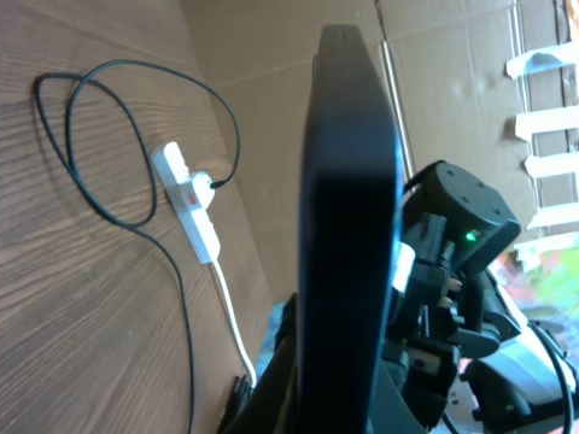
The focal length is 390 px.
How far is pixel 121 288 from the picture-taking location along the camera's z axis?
44.6 cm

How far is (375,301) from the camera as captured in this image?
0.05 meters

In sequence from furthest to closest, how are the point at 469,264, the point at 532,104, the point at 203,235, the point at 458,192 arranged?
the point at 532,104, the point at 203,235, the point at 469,264, the point at 458,192

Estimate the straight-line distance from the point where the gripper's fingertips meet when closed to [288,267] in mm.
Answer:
1005

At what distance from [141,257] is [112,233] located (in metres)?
0.06

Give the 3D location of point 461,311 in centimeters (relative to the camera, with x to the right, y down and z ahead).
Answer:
(12.8, 7.0, 28.2)

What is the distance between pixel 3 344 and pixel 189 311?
1.012ft

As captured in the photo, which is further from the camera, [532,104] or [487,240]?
[532,104]

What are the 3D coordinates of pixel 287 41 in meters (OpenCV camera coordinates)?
(-0.003, -0.418, 0.933)

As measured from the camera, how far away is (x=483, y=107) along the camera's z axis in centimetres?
93.2

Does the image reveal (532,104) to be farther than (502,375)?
Yes

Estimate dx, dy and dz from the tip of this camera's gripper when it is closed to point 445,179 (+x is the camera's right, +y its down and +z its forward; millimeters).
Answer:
(95, -58, 148)

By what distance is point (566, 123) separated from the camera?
0.92m

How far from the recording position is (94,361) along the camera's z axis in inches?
14.97

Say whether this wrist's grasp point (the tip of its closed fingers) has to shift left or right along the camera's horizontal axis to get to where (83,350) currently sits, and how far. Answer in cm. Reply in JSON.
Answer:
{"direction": "left", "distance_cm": 19.4}

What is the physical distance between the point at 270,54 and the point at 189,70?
0.20 meters

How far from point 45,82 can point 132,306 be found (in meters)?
0.25

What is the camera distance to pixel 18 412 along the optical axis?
293 millimetres

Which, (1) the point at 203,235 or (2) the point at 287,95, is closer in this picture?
(1) the point at 203,235

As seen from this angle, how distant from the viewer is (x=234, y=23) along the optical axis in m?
0.94

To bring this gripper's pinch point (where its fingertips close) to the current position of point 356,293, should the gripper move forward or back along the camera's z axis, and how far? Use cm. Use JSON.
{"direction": "back", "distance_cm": 4.4}

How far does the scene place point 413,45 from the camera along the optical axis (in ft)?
2.98

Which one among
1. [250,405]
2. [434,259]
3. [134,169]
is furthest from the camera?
[134,169]

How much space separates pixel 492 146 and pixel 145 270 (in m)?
0.86

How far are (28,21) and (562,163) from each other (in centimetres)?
110.4

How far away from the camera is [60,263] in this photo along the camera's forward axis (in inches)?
14.51

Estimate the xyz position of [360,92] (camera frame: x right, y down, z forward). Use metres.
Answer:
(0.011, -0.019, 0.060)
